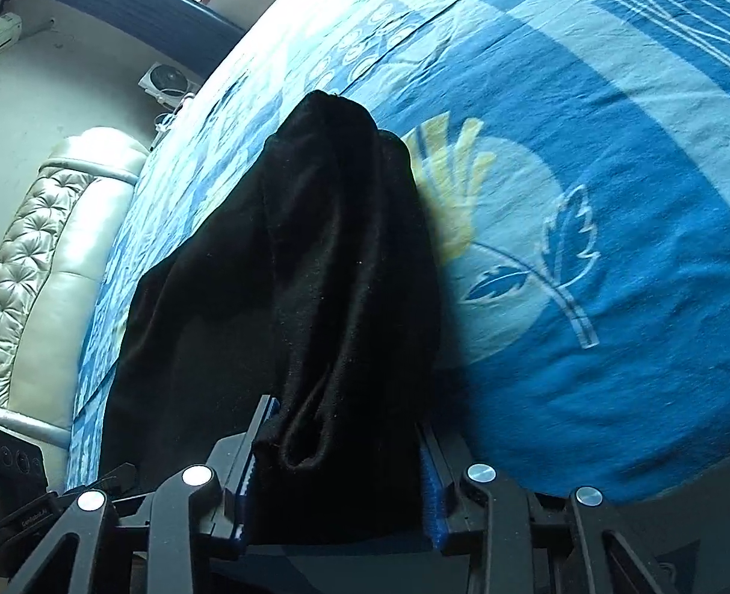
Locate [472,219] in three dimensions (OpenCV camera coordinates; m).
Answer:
(0.042, -0.030, 0.138)

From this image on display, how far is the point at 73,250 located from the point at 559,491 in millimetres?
1537

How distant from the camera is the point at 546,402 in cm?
9.6

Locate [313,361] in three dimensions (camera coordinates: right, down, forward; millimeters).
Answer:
(-14, 17, 98)

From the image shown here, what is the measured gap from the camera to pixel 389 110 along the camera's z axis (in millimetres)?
204

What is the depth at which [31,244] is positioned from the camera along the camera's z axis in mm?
968

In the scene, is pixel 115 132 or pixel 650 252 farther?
pixel 115 132

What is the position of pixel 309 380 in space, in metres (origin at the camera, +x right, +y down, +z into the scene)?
(-0.015, 0.022, 0.096)

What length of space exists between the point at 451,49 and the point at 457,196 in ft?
0.39

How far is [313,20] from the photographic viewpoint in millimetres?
452

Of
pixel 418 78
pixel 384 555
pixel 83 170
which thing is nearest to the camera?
pixel 384 555

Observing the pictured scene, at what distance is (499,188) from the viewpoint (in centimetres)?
13.3

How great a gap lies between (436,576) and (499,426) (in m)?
0.07

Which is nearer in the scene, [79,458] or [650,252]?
[650,252]

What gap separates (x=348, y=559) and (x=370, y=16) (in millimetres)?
435

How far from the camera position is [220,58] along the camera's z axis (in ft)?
7.12

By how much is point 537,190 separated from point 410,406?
90mm

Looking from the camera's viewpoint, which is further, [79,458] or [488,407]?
[79,458]

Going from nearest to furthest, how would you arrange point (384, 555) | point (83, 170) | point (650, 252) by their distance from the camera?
1. point (650, 252)
2. point (384, 555)
3. point (83, 170)

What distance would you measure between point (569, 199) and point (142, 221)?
1.01m

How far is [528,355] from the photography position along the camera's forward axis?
0.344 feet

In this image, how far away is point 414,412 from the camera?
0.09 meters

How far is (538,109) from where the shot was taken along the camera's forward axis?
131 mm
